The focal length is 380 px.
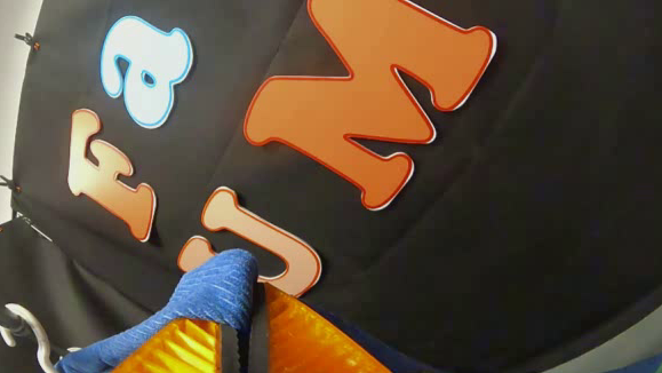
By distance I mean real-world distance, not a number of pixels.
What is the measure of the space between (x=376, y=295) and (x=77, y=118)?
2.651ft

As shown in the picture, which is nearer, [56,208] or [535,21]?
[535,21]

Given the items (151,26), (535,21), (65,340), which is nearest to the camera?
(535,21)

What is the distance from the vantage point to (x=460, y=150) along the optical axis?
0.587 meters

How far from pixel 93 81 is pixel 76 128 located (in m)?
0.147

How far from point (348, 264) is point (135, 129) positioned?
53.2 cm

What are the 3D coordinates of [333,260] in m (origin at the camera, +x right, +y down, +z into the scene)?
(0.010, 0.161, 0.699)

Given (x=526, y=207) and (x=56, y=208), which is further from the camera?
(x=56, y=208)

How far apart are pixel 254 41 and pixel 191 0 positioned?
159 mm

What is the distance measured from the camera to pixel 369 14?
1.661 feet

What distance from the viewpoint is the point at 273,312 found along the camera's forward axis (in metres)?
0.125

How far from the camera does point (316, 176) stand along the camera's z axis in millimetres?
639

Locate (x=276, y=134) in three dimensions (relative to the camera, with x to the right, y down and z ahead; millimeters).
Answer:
(-93, -100, 615)

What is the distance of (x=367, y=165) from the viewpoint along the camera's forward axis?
24.27 inches

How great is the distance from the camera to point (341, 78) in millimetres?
557

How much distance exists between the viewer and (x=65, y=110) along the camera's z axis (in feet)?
2.286

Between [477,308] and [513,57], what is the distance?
0.565 meters

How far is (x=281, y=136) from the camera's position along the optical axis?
2.018ft

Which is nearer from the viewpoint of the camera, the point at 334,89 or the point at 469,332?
the point at 334,89

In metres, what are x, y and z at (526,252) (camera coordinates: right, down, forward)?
(0.408, 0.165, 0.669)

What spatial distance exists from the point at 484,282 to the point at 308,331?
697 millimetres

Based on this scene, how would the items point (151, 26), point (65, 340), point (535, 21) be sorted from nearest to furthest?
point (535, 21) < point (151, 26) < point (65, 340)

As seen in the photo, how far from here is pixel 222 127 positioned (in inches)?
24.70
